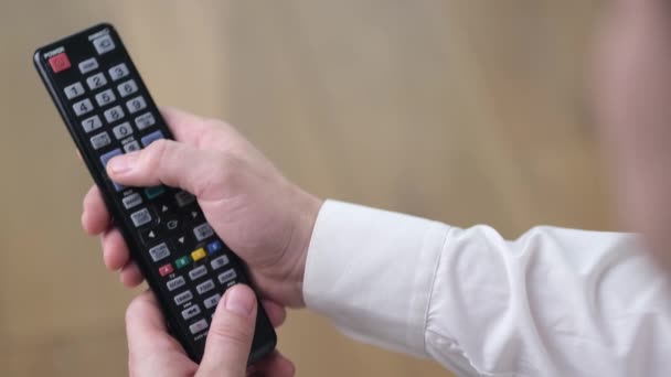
The span of the black remote control at (x=144, y=213) along its longest direction is 211 mm.
The physical width of the black remote control at (x=144, y=213) comes out to 52 mm.
The camera sees the black remote control at (x=144, y=213) at a depth of 686 mm.
